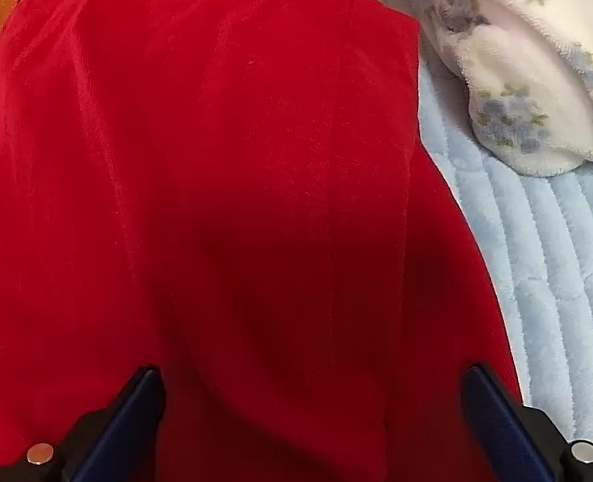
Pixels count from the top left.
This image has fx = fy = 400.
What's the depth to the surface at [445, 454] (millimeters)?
102 mm
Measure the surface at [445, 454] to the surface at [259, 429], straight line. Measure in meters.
0.056 m
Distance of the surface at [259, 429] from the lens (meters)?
0.104 m
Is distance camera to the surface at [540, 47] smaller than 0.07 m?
nope
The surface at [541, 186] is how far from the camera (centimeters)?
15.5 cm
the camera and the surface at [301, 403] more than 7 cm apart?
yep
